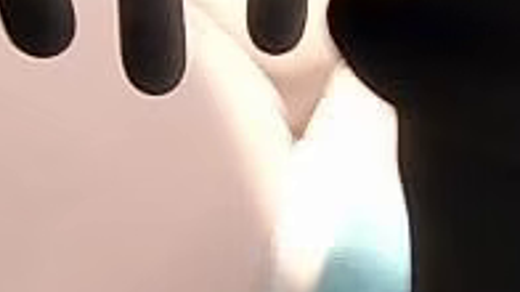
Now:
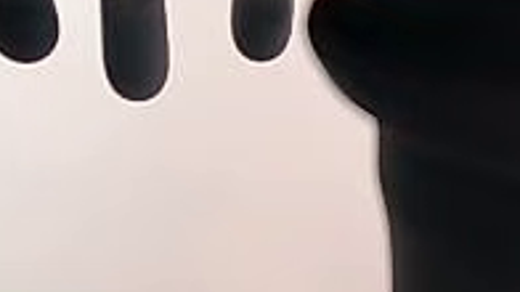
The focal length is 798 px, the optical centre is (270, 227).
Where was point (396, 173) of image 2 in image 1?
on the gripper
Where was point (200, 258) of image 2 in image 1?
out of view
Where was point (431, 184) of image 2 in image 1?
on the gripper
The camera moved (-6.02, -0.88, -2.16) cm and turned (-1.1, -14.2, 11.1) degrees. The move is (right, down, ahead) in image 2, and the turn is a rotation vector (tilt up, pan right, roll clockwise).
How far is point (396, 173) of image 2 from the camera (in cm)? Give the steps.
Match in image 1: it moves with the camera, so can't triangulate
Depth ≈ 6.9 cm
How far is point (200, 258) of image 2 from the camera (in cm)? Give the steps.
Match in image 1: out of view, so can't triangulate
Depth ≈ 26.2 cm
